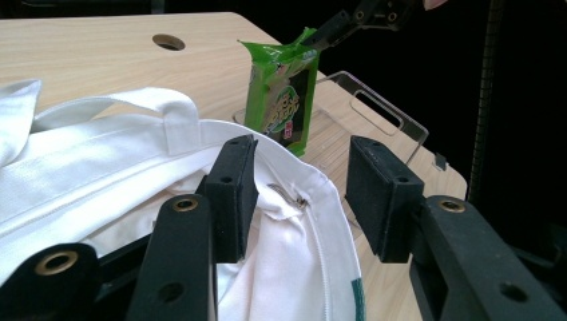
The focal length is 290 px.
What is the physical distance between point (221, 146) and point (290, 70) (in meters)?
0.103

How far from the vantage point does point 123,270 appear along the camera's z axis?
0.066 m

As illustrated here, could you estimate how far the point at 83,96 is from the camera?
1.036 ft

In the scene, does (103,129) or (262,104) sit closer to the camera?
(103,129)

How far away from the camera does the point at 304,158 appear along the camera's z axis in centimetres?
39.1

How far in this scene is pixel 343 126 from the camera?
48.9 centimetres

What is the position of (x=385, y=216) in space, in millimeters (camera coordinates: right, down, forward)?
(29, 16, 83)

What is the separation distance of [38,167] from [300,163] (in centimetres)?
15.9

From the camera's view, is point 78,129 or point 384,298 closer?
point 78,129

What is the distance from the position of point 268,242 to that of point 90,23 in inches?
16.59

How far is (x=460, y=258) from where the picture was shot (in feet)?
0.187

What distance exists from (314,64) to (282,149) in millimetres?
141

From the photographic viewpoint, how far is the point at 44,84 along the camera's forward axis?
0.307m

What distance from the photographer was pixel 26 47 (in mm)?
334

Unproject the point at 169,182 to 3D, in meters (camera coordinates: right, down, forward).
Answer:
(-0.085, 0.016, 0.214)

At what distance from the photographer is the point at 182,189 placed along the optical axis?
0.810 feet

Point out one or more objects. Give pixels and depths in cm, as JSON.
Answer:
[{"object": "packet", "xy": [284, 100], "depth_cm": 29.7}]

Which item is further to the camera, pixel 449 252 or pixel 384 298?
pixel 384 298
